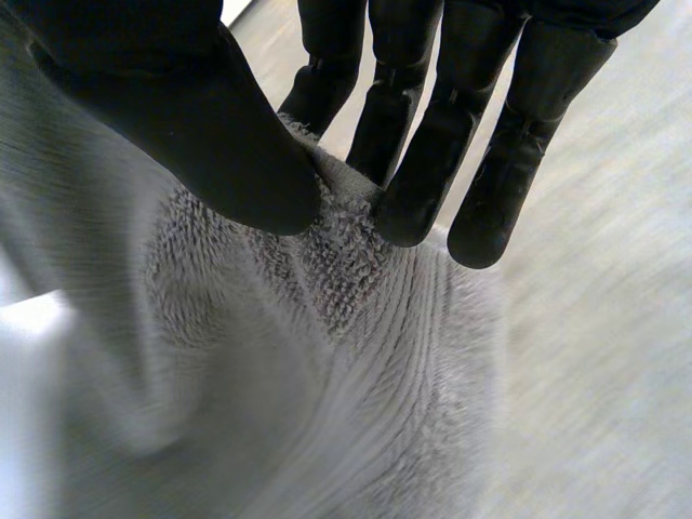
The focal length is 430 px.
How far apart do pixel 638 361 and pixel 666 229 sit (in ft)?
0.540

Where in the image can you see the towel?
(323, 356)

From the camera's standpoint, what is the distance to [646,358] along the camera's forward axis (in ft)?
1.585

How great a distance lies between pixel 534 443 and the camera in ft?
1.613

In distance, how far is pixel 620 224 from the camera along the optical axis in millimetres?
530

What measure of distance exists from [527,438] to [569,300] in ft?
0.572

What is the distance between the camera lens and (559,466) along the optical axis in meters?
0.478

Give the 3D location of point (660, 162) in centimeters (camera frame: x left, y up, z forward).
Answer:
(-40.2, 11.8, 53.4)

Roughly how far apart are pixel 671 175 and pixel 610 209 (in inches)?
3.19

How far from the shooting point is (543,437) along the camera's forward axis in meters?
0.491

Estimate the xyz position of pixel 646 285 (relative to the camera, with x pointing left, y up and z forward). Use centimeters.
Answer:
(-36.2, -3.6, 50.3)

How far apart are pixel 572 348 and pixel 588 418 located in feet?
0.261

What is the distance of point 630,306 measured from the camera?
50.3cm

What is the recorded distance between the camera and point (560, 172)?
0.572 metres

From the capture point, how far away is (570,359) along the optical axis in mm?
506
